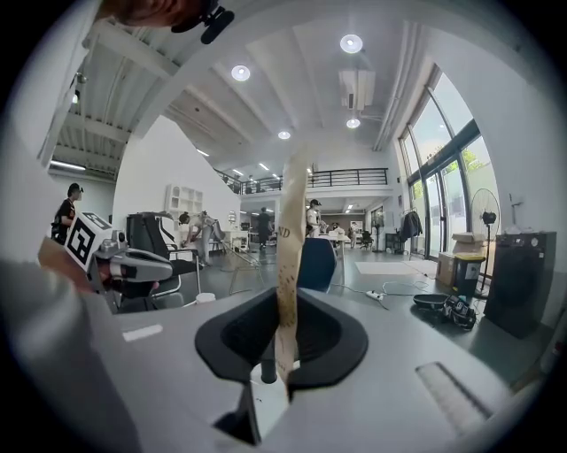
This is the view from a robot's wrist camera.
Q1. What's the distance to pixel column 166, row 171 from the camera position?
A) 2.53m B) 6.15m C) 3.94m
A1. A) 2.53m

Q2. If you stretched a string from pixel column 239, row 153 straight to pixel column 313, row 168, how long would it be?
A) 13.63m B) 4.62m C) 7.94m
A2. B) 4.62m

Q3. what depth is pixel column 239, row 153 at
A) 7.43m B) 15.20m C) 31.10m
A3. A) 7.43m

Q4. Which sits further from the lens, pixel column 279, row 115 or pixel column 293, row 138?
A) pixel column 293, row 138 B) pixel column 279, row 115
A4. A) pixel column 293, row 138

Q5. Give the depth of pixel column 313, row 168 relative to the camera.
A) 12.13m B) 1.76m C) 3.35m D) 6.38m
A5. D) 6.38m

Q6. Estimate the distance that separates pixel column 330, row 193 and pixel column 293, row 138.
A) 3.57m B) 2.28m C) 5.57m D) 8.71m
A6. A) 3.57m

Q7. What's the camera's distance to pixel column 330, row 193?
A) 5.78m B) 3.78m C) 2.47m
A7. A) 5.78m

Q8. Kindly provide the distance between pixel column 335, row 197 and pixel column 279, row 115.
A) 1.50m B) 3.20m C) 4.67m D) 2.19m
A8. C) 4.67m

